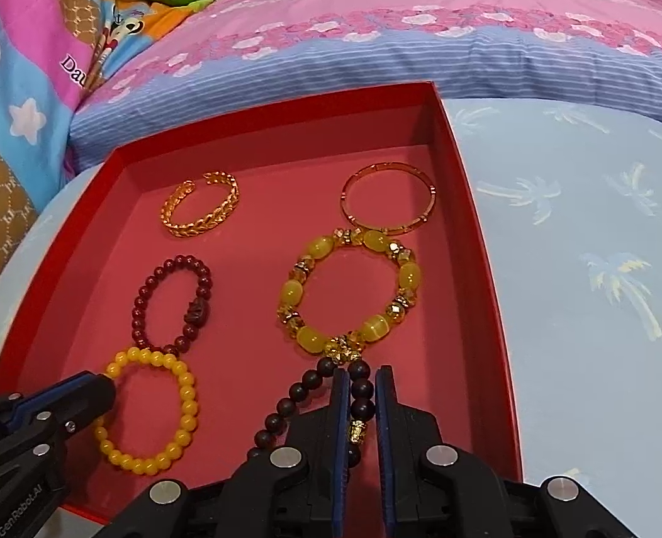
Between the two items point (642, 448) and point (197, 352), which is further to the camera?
point (197, 352)

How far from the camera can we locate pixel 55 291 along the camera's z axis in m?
0.201

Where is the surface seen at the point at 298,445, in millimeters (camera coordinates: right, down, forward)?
(-8, 41, 84)

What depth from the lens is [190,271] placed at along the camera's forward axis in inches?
8.84

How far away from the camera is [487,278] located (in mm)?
117

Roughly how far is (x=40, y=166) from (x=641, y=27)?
785 mm

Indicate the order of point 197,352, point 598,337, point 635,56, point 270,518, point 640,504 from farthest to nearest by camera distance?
point 635,56 > point 197,352 > point 598,337 > point 640,504 > point 270,518

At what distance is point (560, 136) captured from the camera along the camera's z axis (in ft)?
0.761

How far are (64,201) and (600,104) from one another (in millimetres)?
546

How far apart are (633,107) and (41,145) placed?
64.4 cm

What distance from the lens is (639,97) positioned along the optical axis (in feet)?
0.828

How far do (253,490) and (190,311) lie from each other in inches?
5.61

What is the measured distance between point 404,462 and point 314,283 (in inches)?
4.99

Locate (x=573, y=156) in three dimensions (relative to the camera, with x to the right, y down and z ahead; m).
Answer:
(0.160, -0.077, 0.216)

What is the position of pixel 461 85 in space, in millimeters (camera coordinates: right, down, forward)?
(112, -164, 305)

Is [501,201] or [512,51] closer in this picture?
[501,201]

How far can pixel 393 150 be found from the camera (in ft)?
0.830

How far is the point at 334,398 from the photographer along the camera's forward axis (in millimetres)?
102

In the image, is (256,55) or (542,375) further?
(256,55)

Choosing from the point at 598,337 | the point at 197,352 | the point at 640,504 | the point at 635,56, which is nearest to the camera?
the point at 640,504

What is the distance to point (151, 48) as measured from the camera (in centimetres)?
54.2

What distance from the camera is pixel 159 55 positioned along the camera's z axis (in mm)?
481

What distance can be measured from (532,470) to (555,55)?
33.3cm
